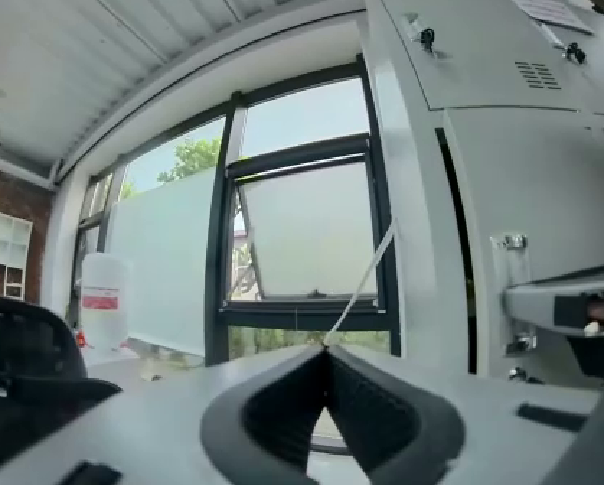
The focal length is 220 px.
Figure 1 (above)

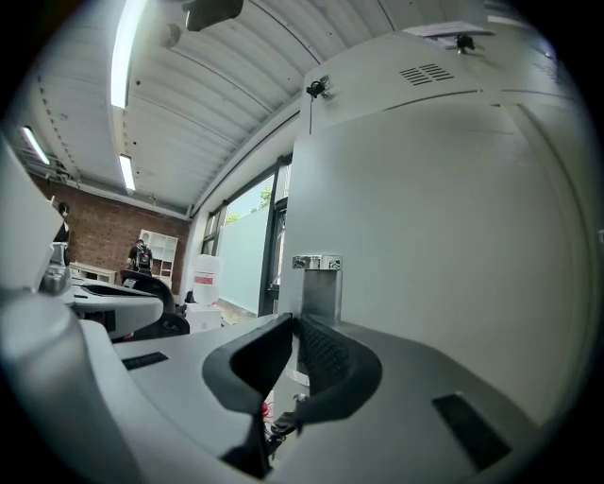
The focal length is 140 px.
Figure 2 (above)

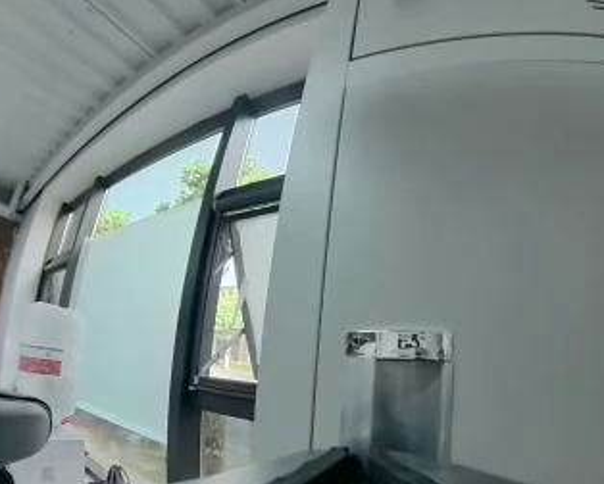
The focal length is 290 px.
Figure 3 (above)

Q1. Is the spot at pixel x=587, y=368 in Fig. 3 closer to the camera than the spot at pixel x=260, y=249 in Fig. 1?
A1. yep

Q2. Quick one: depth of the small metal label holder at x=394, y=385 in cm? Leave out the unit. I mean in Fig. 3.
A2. 9.8

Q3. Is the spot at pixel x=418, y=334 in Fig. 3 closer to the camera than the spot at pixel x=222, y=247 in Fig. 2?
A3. yep

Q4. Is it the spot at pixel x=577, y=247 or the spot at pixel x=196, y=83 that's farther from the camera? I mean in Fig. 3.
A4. spot at pixel x=196, y=83

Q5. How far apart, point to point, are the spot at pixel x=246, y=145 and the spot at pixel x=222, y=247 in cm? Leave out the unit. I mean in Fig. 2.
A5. 162.2

